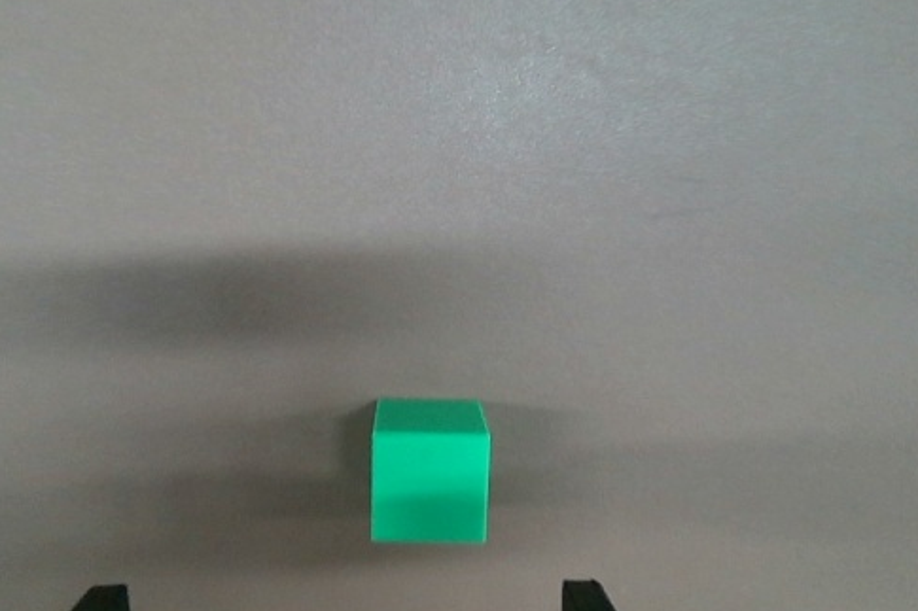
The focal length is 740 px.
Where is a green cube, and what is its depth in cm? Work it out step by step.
Location: (432, 445)
Endpoints: (431, 400), (431, 541)
Size in the image = 541 - 400 = 141 px
True size ≈ 4.5 cm
Depth = focal length · true size / size in the image = 740 · 4.5 / 141 = 23.6 cm
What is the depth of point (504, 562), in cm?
25.8
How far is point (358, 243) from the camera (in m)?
0.23
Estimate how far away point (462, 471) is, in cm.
21.6
